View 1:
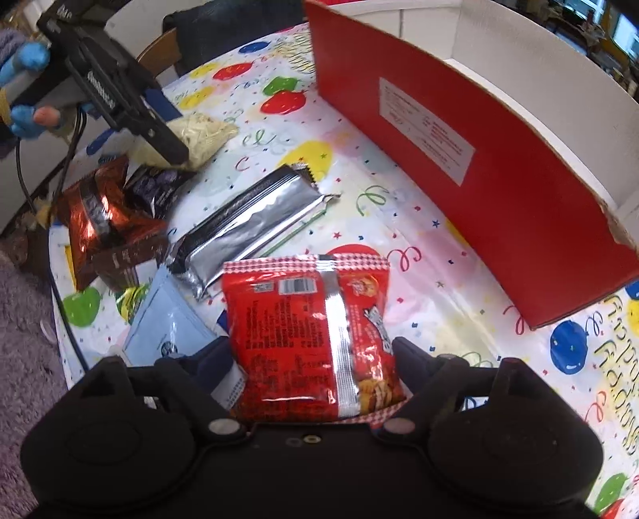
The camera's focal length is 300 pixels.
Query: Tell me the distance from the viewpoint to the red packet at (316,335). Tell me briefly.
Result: Approximately 131 millimeters.
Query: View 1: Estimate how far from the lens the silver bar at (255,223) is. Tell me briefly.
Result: Somewhere near 188 millimeters.
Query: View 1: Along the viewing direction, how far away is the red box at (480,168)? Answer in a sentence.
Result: The red box at (480,168) sits about 133 millimeters away.
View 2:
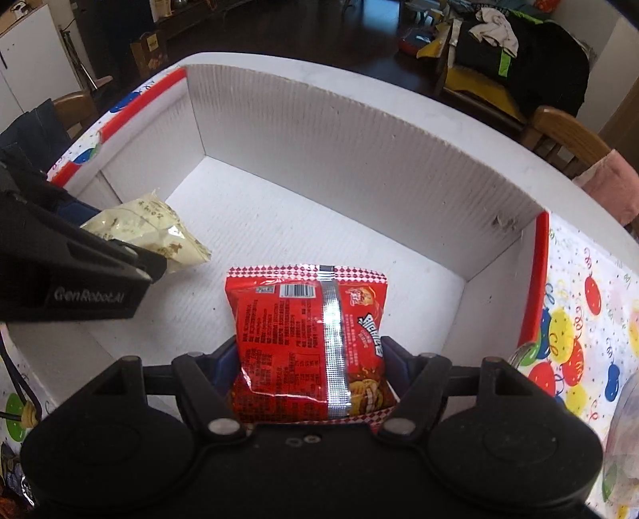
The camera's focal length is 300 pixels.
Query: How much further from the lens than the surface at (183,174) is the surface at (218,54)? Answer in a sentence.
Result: It's 121 millimeters deeper.
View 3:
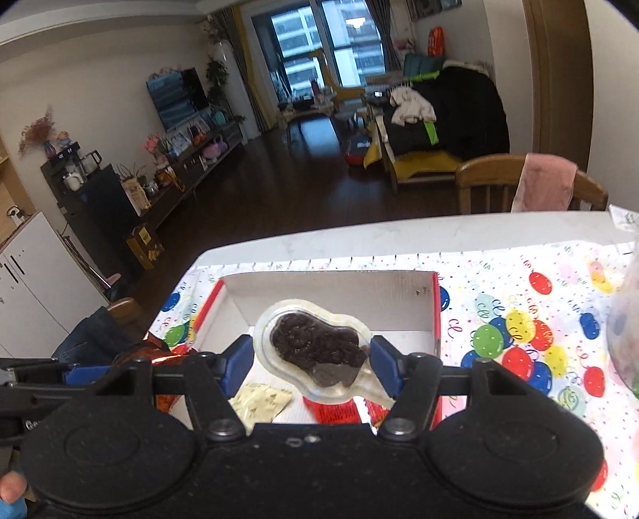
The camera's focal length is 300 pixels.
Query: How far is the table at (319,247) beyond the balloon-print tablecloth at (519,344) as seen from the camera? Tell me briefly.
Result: 259 millimeters farther.
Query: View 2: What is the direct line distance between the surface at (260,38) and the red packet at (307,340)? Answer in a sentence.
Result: It comes to 2564 millimeters.
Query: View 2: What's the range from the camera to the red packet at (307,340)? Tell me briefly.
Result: 130 millimeters from the camera.
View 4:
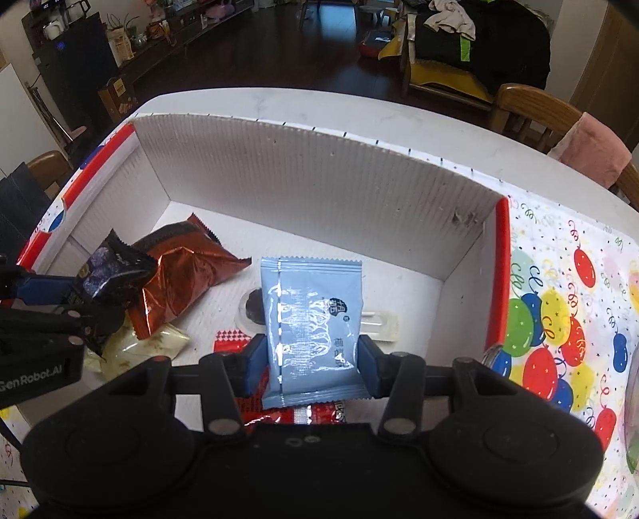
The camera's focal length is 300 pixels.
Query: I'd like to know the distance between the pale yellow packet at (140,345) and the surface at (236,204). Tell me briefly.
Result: roughly 140 millimeters
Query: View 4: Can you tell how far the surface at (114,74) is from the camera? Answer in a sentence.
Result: Its depth is about 1448 millimeters.
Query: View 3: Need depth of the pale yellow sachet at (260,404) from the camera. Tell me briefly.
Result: Roughly 315 millimeters from the viewpoint.
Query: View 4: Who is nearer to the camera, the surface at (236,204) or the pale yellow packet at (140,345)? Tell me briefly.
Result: Closer: the pale yellow packet at (140,345)
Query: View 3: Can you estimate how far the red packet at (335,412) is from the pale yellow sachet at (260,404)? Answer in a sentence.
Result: They're about 88 millimeters apart.
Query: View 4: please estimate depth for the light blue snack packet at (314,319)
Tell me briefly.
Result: Depth: 149 millimeters.
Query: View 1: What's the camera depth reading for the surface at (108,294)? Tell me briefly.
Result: Roughly 206 millimeters from the viewpoint.
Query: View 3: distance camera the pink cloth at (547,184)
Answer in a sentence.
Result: I'd estimate 562 millimeters.
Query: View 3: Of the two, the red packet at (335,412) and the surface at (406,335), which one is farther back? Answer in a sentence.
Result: That would be the surface at (406,335).
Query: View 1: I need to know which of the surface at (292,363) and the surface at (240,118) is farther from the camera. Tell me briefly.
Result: Farther: the surface at (240,118)
